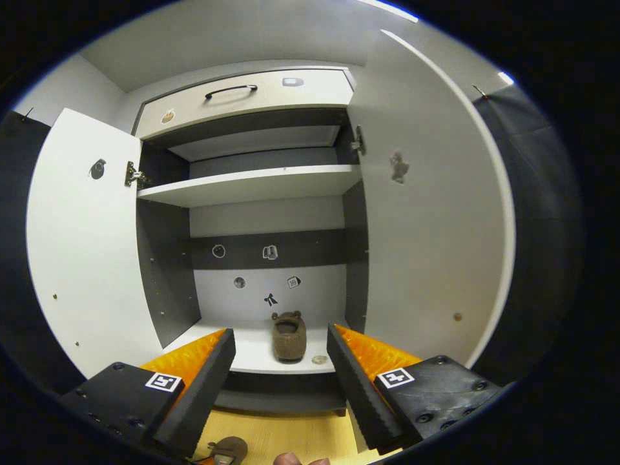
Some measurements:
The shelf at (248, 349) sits 43.3 centimetres from the camera.
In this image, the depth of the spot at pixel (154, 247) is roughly 39.2 centimetres.
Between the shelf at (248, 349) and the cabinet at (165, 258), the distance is 35.1 centimetres.
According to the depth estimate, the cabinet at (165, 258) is 44.0 centimetres from the camera.
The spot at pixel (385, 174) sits 27.8 centimetres from the camera.
